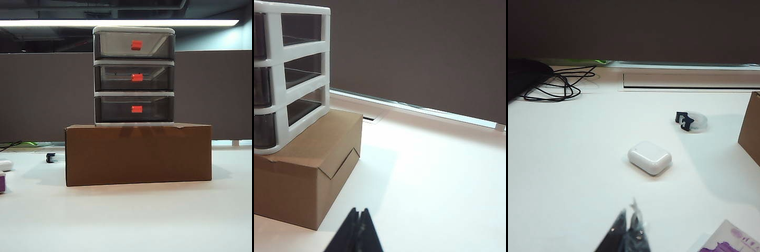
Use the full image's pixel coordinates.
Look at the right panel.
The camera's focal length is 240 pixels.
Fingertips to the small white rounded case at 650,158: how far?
About 8.4 in.
